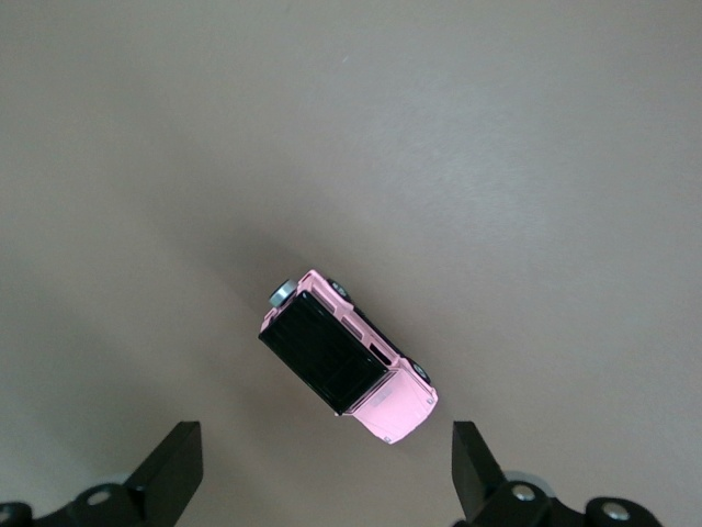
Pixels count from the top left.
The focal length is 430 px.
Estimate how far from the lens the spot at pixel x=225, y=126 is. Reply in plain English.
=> Close to 29 cm.
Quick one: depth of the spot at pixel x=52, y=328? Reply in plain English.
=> I'd say 31 cm.
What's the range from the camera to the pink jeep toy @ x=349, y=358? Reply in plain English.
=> It's roughly 25 cm from the lens.
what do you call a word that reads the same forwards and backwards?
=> it's called a palindrome.
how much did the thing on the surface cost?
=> i can't tell its price from a photo.
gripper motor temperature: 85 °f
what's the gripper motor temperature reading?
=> 85 °f
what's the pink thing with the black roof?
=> a toy jeep
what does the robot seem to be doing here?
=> it looks like the open gripper is lining up to pick up a small toy car.
